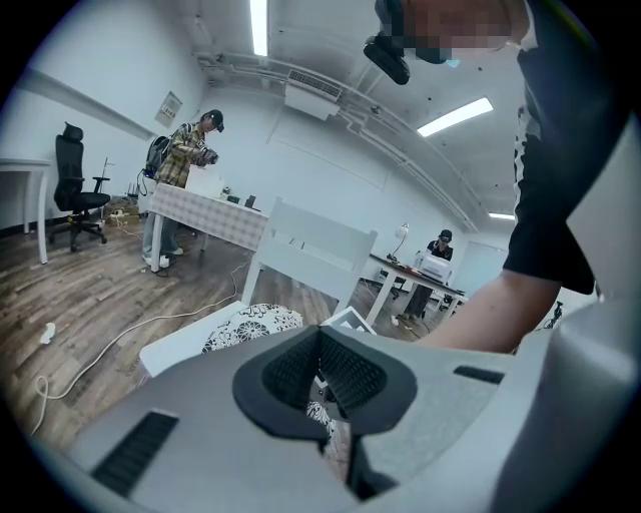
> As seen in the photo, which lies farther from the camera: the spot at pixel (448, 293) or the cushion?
The spot at pixel (448, 293) sits farther back.
